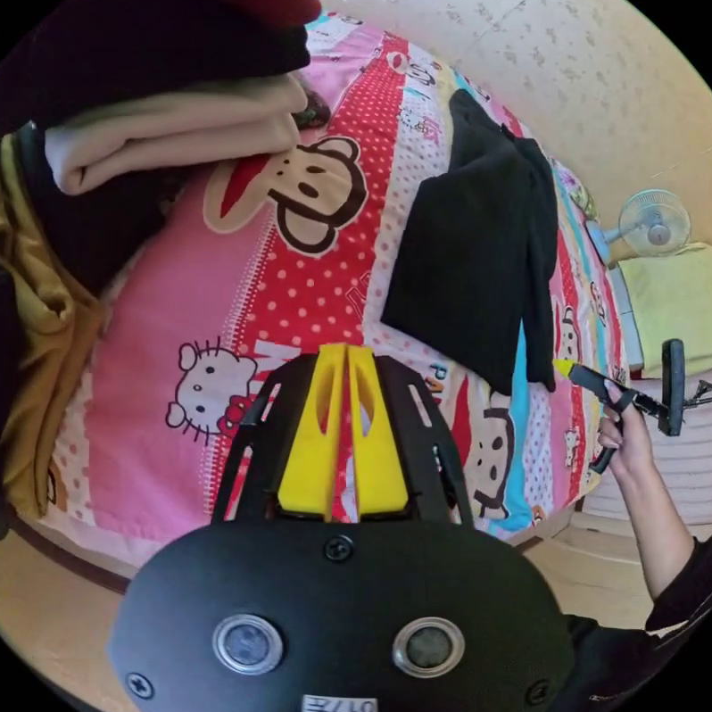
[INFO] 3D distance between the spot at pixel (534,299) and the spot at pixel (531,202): 27.0 centimetres
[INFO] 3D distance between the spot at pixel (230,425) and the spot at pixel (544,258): 62.2 centimetres
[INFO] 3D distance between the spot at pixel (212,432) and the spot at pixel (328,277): 17.5 centimetres
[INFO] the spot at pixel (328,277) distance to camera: 24.0 centimetres
